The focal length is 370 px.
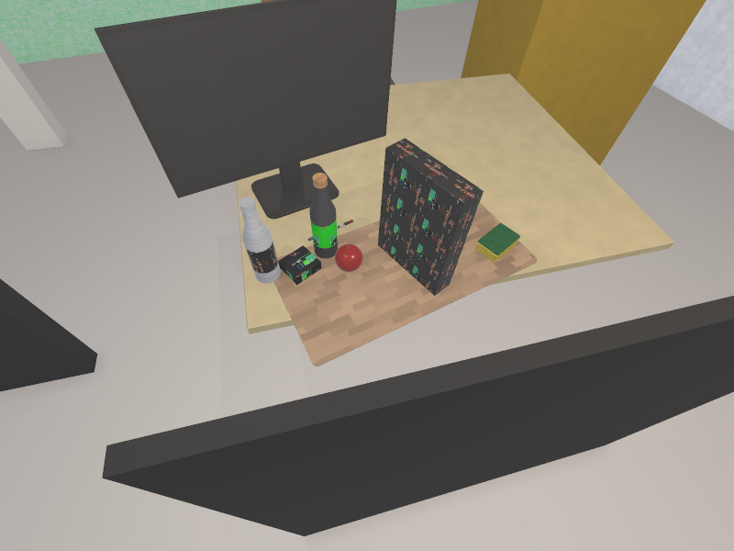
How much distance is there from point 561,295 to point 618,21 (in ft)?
3.999

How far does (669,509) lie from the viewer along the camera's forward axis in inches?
51.78

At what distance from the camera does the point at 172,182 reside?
88.1 cm

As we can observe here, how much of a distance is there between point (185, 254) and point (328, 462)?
1.813 m

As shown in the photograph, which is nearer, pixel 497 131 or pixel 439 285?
pixel 439 285

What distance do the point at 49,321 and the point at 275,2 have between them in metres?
1.328

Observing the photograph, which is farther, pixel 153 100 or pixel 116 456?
pixel 153 100

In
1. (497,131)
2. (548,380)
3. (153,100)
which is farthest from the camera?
(497,131)

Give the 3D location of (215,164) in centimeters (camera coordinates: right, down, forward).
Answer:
(-36.8, -26.8, 90.2)

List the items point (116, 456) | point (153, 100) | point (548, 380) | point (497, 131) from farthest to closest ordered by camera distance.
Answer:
1. point (497, 131)
2. point (153, 100)
3. point (548, 380)
4. point (116, 456)

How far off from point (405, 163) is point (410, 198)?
75 millimetres

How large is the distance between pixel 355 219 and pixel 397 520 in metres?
1.028

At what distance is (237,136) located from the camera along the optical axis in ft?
2.879

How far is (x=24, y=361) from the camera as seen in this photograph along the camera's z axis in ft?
4.480

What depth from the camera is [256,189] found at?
107.4 cm

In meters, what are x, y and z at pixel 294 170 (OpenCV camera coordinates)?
(-0.204, -0.294, 1.042)

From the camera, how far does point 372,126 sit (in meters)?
1.054

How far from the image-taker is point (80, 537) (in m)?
1.215

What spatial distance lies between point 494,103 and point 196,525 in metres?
1.834

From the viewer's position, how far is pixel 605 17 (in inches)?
61.92

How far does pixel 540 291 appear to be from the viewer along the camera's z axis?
73.08 inches

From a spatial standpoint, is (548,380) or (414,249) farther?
(414,249)

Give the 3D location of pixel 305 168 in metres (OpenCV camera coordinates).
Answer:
(-0.189, -0.326, 1.137)
